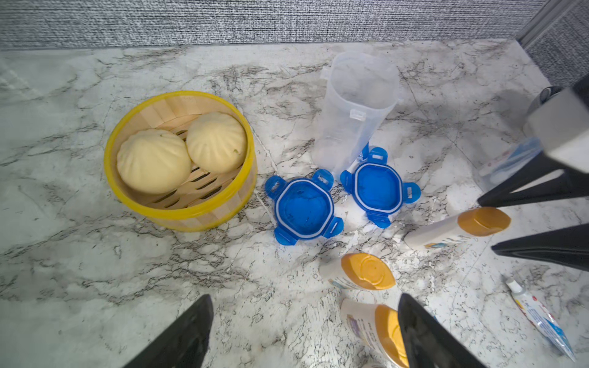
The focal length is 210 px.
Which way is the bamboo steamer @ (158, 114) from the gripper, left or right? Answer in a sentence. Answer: It's left for the bamboo steamer @ (158, 114).
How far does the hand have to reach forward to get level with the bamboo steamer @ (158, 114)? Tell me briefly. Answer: 22 cm.
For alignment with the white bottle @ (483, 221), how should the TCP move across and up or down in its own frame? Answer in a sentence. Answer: Move 17 cm to the right and 3 cm down.
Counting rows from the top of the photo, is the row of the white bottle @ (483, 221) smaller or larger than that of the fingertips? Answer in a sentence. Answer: The row number is smaller for the white bottle @ (483, 221).
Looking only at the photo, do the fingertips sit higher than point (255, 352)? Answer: Yes.
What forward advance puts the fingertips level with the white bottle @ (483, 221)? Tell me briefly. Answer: 10 cm more.
